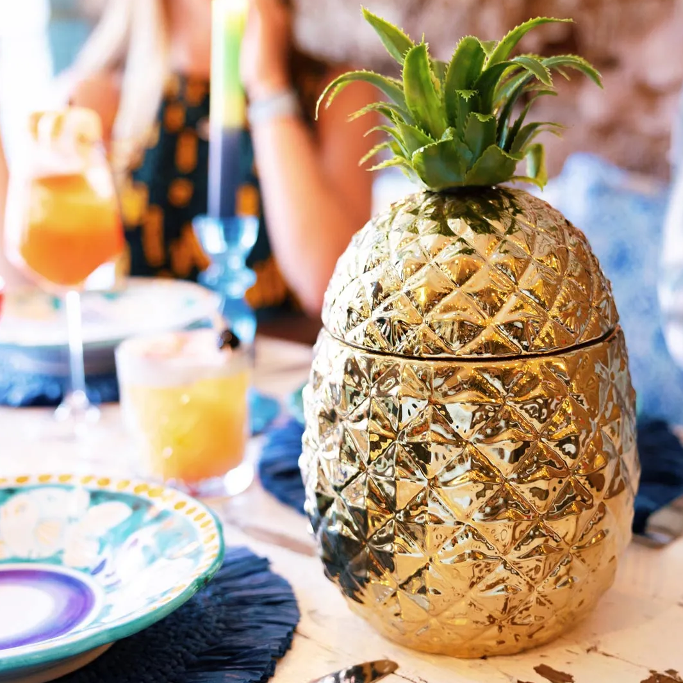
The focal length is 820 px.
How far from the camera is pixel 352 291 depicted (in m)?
0.46

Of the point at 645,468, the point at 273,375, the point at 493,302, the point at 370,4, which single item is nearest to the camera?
the point at 493,302

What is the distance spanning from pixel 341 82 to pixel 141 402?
0.40m

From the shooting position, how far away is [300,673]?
1.55 feet

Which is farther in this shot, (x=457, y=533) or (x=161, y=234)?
(x=161, y=234)

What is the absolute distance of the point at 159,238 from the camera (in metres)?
2.13

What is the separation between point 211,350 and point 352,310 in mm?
343

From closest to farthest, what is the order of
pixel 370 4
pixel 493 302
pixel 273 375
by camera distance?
1. pixel 493 302
2. pixel 273 375
3. pixel 370 4

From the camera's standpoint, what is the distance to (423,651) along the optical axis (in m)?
0.48

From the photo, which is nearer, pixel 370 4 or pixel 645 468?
pixel 645 468

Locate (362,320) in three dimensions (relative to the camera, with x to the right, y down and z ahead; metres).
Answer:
(0.01, -0.01, 0.45)

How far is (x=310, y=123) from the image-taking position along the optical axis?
2.13 meters

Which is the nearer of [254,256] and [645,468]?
[645,468]

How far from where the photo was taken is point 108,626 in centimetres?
42

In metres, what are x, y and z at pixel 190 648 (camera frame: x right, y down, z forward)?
(-0.09, 0.18, 0.48)

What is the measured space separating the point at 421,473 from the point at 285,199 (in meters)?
1.59

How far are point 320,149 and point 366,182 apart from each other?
147 millimetres

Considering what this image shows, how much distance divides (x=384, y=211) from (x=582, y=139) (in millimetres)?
1563

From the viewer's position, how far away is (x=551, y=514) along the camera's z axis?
0.44m

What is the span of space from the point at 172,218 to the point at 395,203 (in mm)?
1744

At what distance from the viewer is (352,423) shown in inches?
18.0

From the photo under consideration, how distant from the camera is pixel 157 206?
2.14 m

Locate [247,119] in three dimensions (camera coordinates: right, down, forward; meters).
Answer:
(-0.23, -0.55, 2.04)
